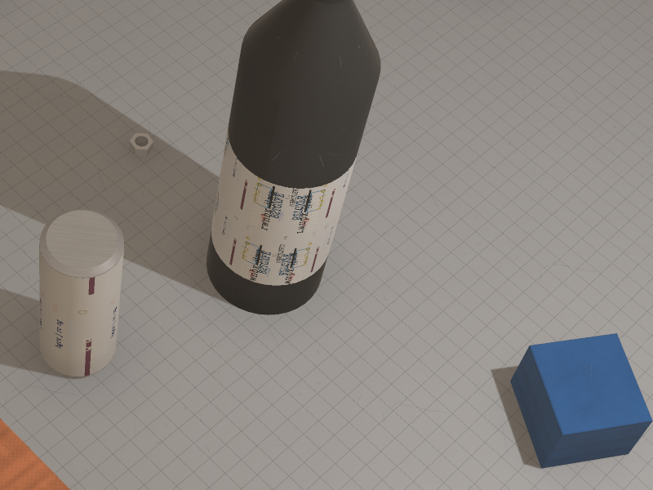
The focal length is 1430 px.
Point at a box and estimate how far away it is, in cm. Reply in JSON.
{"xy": [579, 400], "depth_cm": 98.9}
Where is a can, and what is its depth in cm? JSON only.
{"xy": [79, 291], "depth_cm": 90.2}
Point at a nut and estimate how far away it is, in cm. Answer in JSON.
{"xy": [144, 140], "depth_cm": 112.0}
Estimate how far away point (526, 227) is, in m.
1.14
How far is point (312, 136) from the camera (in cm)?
88.2
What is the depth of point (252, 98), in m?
0.88
